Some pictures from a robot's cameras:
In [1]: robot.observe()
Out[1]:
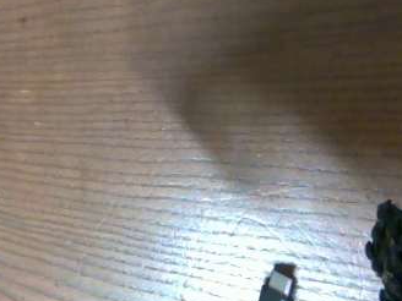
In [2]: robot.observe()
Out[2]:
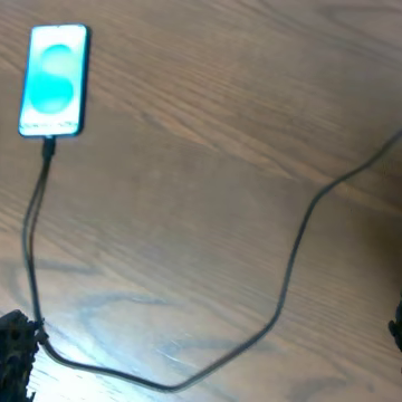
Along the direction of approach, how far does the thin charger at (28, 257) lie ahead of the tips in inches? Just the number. 10
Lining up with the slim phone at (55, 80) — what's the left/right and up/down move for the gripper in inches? 7 to the left, 1 up
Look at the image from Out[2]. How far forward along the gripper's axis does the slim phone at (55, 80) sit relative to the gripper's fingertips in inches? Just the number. 15
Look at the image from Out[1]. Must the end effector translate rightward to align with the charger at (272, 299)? yes
